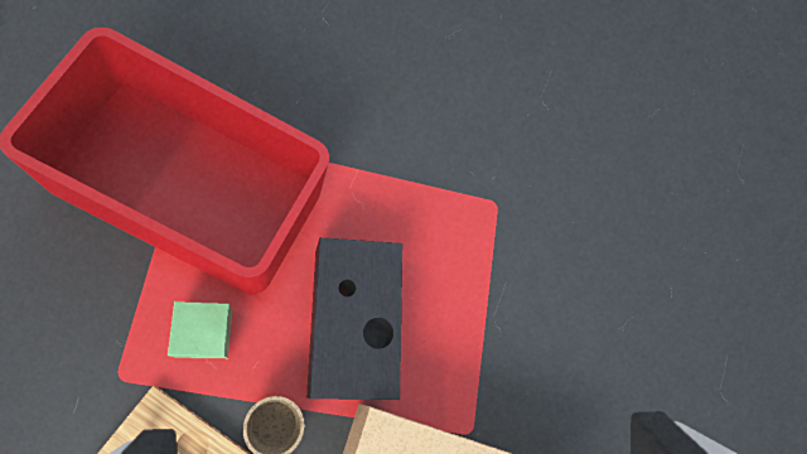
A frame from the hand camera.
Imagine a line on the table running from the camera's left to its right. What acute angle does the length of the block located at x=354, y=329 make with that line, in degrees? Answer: 89 degrees
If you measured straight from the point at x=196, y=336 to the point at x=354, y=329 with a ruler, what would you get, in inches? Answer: 4.9 inches
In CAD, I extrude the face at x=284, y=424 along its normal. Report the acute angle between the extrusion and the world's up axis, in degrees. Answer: 0 degrees
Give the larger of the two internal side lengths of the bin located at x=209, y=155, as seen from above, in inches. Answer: 7.8 inches
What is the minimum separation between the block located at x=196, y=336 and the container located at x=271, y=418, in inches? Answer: 1.7 inches
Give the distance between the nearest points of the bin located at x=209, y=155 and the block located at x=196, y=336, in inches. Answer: 0.7 inches
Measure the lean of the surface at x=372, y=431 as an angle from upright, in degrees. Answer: 90 degrees
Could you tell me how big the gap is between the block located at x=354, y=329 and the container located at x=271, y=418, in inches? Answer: 0.4 inches
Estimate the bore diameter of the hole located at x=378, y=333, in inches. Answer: 1.0 inches
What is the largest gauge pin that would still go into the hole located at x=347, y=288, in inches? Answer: 0.6 inches
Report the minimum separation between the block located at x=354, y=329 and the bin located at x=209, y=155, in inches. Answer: 0.8 inches
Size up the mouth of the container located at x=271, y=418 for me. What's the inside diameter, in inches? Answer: 1.6 inches
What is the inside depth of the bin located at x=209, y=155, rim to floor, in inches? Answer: 3.0 inches
